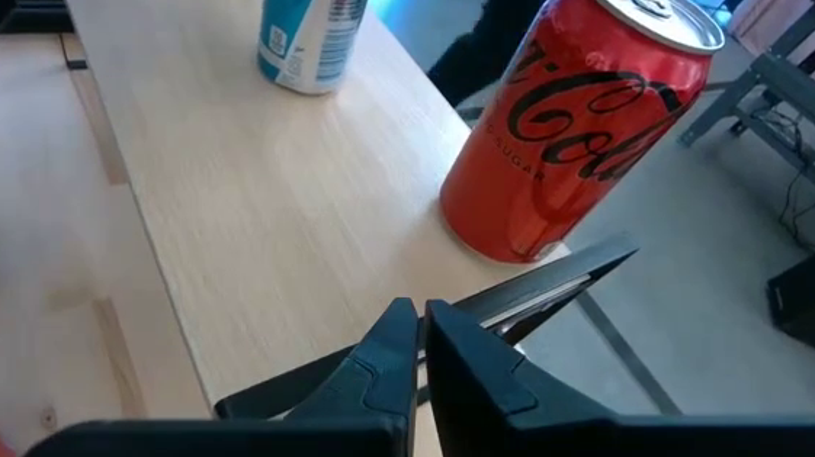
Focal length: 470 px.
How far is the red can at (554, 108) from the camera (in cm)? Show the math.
True size ≈ 6.2 cm
Edges: (501, 79), (642, 157)
Apparent size = √((642 - 501)² + (157 - 79)²) = 161 px
Distance = focal length · true size / apparent size = 470 · 6.2 / 161 = 18.1 cm
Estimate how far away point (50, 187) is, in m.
0.351
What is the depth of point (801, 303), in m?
1.737
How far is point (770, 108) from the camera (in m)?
2.445
